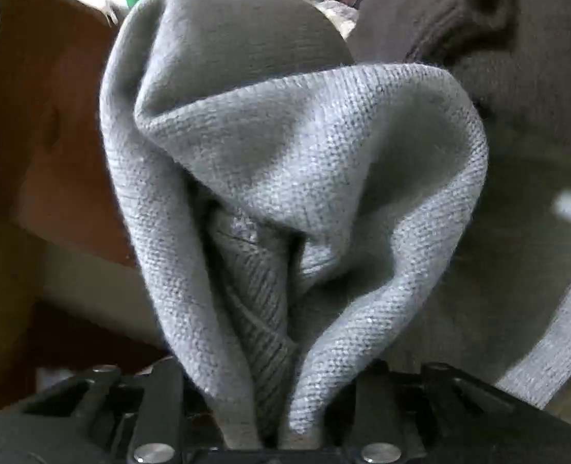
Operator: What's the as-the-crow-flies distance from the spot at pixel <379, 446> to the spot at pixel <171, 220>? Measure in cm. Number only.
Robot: 5.5
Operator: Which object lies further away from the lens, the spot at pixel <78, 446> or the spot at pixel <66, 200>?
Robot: spot at pixel <66, 200>
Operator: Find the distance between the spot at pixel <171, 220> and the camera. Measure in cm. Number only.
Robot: 7.0
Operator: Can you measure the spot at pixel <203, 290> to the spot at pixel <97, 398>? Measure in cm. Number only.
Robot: 3.4
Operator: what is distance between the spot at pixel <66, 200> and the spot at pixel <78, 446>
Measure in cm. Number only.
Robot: 52.5
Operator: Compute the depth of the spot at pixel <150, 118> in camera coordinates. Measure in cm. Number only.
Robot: 6.4
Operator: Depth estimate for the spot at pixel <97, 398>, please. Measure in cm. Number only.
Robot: 6.9
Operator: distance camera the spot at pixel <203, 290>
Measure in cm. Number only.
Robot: 7.3
